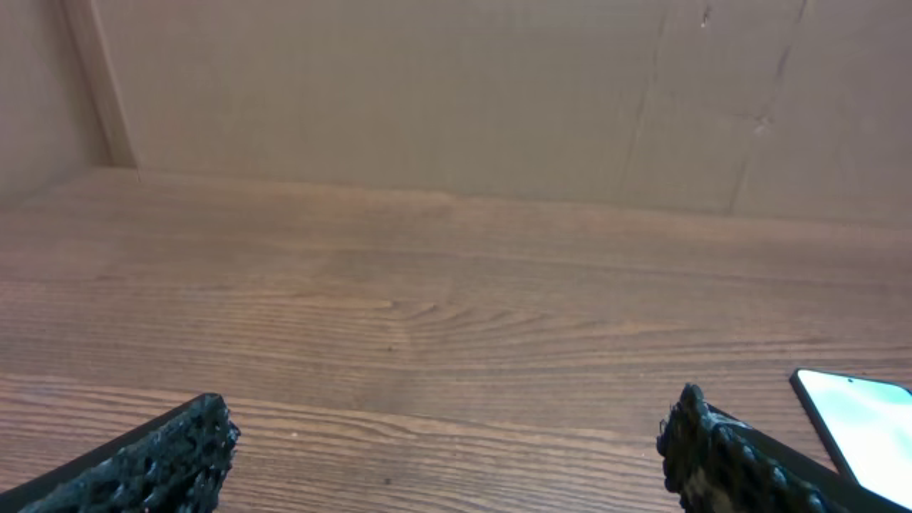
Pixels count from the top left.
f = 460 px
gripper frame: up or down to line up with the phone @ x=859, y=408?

down

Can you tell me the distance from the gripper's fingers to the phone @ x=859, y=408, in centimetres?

approximately 36 cm

